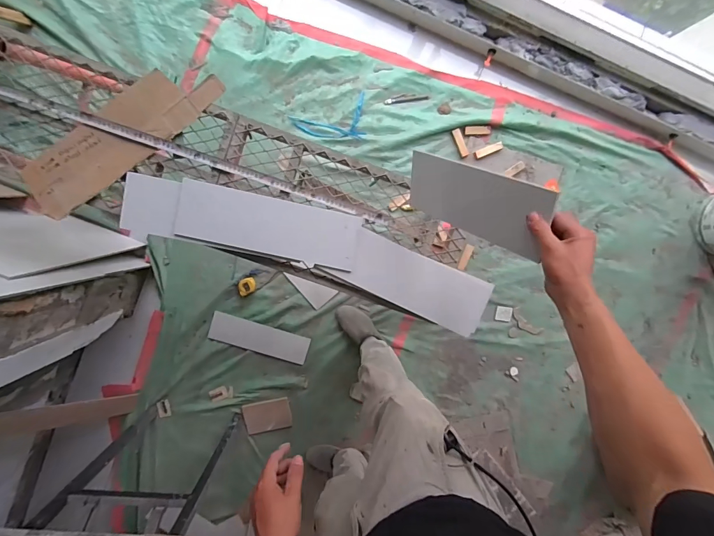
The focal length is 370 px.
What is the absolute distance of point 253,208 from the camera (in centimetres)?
83.0

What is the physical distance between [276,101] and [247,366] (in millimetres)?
1052

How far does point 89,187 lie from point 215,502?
131.8 centimetres

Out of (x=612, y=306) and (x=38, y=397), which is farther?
(x=612, y=306)

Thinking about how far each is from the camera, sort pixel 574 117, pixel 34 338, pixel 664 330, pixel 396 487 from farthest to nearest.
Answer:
pixel 664 330 → pixel 574 117 → pixel 34 338 → pixel 396 487

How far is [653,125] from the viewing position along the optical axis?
1.446 m

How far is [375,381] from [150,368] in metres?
1.060

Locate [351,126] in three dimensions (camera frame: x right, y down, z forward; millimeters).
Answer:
(-23, -549, 1418)

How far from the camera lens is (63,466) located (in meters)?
1.496

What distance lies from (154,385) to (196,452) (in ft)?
1.089

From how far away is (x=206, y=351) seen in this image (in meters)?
1.468

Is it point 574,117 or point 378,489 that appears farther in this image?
point 574,117

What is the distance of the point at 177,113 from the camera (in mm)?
806

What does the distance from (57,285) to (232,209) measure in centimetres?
57.1

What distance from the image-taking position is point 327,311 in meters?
1.484

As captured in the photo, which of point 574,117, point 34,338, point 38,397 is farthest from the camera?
point 574,117

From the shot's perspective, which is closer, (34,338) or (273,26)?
(34,338)

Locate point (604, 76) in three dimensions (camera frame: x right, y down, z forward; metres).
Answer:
(0.928, -0.720, 1.389)

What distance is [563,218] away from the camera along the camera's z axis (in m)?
0.573

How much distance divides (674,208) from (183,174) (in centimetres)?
184.1

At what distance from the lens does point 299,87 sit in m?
1.395

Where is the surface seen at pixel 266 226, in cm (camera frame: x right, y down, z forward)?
(-20.9, -9.5, 83.6)

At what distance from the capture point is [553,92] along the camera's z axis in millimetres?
1437
